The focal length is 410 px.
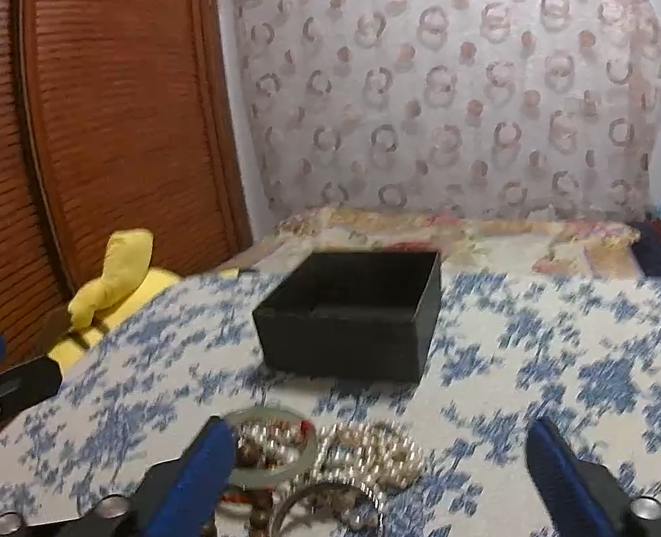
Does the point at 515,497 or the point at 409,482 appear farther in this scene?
the point at 409,482

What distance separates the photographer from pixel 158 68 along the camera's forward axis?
3.668 ft

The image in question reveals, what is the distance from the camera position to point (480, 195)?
2.09 metres

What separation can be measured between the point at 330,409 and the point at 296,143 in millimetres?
2214

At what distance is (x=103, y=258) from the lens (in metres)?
0.97

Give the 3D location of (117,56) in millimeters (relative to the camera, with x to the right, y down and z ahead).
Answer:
(-615, -609, 952)

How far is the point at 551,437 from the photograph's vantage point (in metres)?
0.08

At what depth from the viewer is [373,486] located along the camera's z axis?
0.20 m

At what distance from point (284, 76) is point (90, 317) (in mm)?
1933

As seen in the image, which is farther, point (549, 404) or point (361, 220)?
point (361, 220)

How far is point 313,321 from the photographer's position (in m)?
0.29

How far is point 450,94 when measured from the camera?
1948 mm

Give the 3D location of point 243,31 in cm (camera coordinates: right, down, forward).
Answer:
(-55.2, -141.5, 214.8)

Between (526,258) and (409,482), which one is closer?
(409,482)

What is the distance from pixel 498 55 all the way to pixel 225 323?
2000mm

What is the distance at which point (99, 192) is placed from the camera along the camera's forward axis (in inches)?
37.47

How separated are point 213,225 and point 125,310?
0.76m

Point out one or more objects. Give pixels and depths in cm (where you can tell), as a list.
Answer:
- pale green bangle (278, 475)
- blue-flowered tablecloth (617, 398): 22.7 cm
- pearl string (382, 452)
